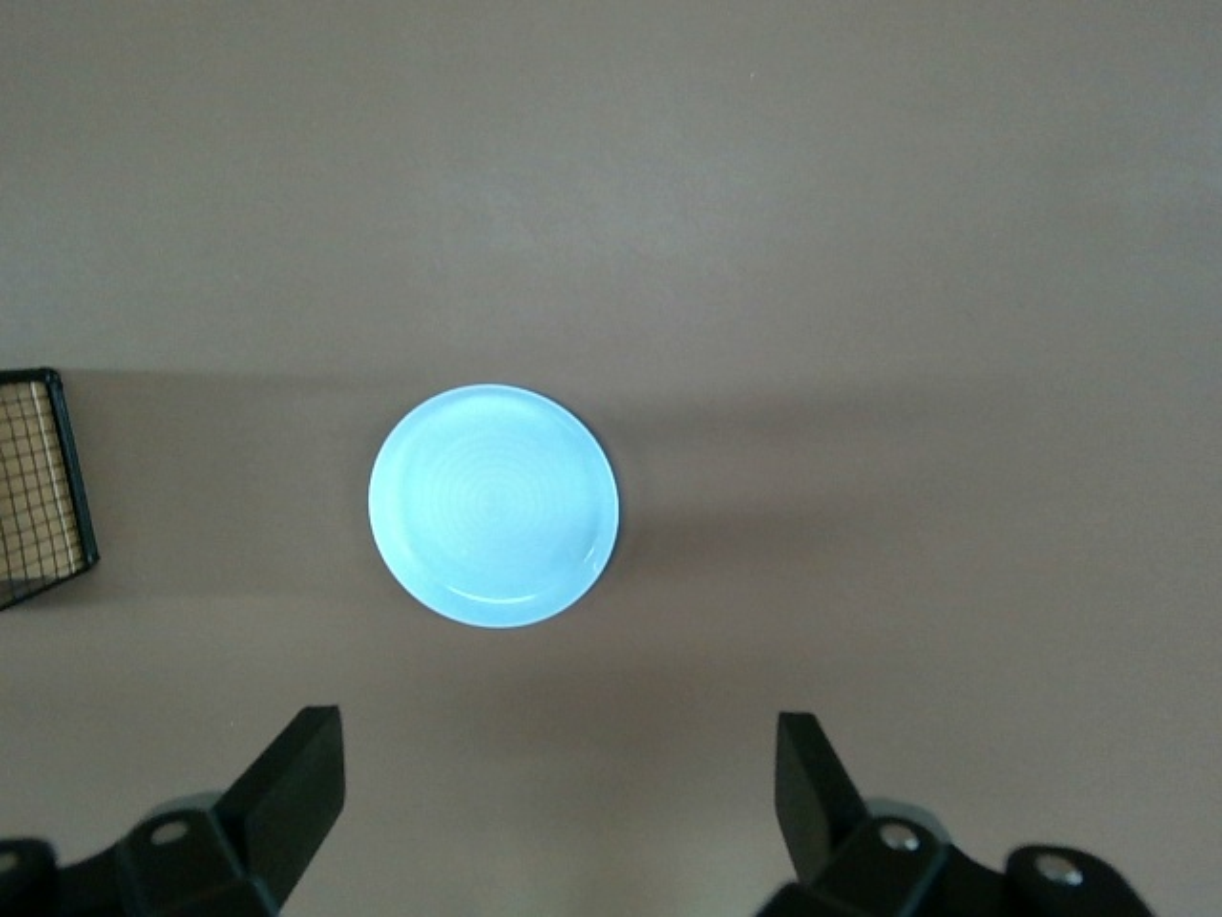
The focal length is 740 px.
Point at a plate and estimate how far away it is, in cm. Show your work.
Location: (493, 497)
Edges: (369, 506), (617, 506)
Apparent span = 617 - 369 = 248 px
True span ~ 18.3 cm
Depth = focal length * true span / apparent span = 740 * 18.3 / 248 = 54.6 cm
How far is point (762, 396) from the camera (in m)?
0.539
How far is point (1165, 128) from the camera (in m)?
0.493
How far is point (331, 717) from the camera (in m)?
0.146
